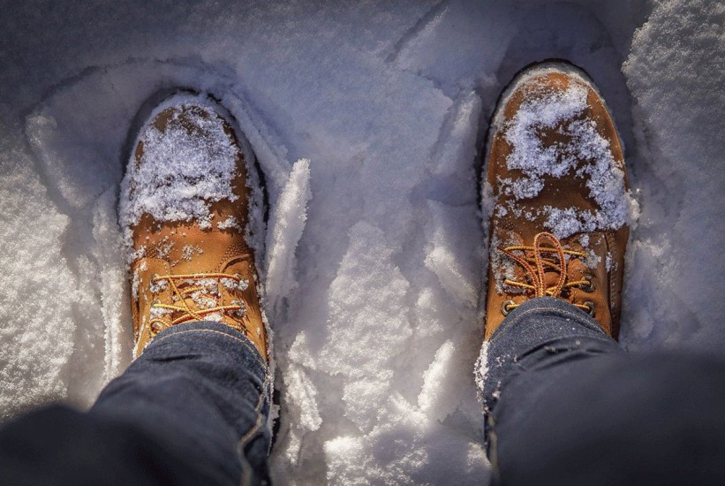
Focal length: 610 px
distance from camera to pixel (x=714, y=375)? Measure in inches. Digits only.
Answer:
11.6
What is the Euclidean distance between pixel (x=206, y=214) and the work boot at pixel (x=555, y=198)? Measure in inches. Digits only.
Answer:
10.9
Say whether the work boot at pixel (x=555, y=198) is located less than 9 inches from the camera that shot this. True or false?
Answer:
false
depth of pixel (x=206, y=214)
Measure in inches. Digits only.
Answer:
19.2
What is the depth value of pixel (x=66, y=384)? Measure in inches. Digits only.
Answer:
19.6
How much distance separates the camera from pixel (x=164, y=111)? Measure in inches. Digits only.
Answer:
19.3
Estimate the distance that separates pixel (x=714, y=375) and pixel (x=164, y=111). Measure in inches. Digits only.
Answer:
16.4
